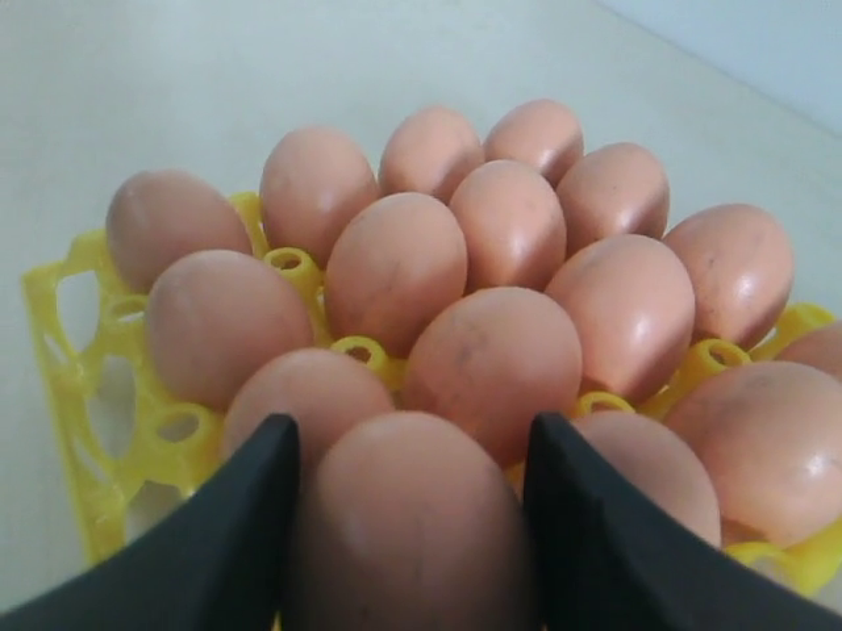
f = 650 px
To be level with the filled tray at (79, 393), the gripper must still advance 7.0 centimeters.
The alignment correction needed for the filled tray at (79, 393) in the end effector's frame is 9.9 centimeters to the left and 2.4 centimeters down.
